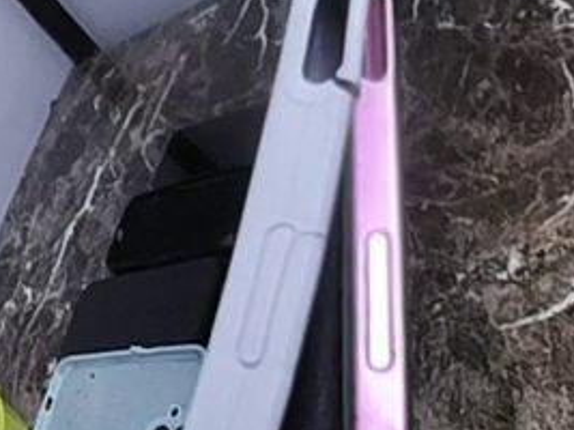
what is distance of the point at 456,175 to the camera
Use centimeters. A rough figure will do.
approx. 44 cm
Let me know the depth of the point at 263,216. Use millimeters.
approx. 94 mm
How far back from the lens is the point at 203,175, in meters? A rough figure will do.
approx. 0.58 m
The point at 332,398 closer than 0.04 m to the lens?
no
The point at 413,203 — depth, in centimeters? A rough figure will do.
approx. 45 cm
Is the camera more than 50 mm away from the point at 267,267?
yes
